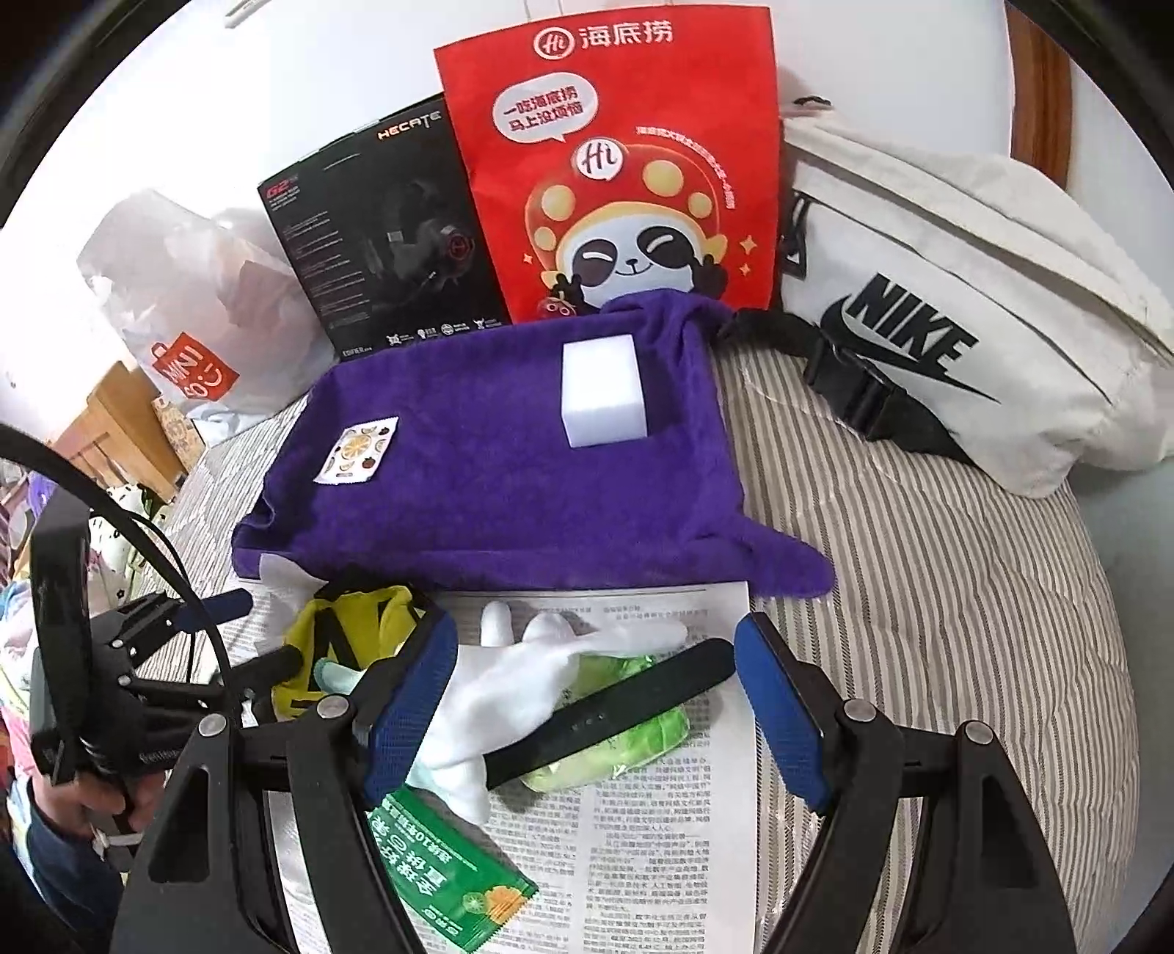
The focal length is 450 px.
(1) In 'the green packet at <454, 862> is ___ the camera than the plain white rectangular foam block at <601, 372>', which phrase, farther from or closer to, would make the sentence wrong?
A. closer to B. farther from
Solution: B
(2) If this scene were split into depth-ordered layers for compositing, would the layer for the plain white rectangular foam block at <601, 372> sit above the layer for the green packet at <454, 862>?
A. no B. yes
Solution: A
